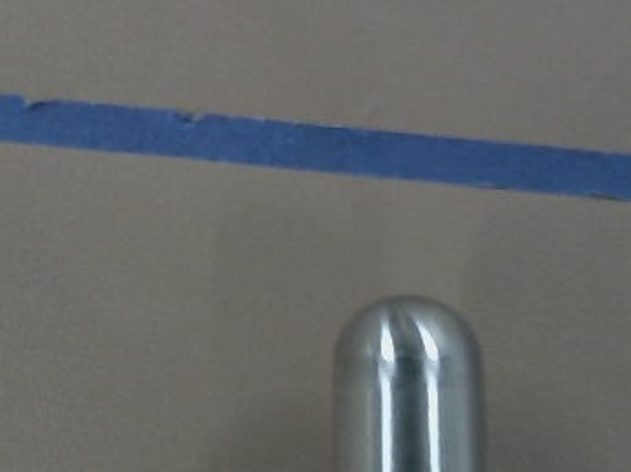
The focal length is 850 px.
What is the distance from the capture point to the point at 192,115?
178 millimetres

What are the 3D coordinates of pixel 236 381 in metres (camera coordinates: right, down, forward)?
(-0.016, 0.030, 0.172)

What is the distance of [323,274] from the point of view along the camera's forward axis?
0.174m

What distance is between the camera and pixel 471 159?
17.6cm

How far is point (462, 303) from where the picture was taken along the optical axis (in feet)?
0.566

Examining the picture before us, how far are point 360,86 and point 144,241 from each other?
2.15 inches

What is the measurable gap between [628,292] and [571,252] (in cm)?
1.4

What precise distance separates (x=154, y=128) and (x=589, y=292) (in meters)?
0.096

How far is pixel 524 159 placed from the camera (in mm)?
175

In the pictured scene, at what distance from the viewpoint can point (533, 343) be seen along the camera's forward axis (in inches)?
6.75

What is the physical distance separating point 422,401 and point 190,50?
0.283 ft

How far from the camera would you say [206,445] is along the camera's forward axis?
171 mm

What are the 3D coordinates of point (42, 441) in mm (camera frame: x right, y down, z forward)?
(-55, 41, 172)

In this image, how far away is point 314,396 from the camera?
0.172m

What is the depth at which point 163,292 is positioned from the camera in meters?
0.174

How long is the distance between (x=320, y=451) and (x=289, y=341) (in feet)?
0.075

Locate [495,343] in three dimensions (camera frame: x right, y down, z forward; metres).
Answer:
(0.037, 0.022, 0.172)

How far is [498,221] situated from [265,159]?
0.050m
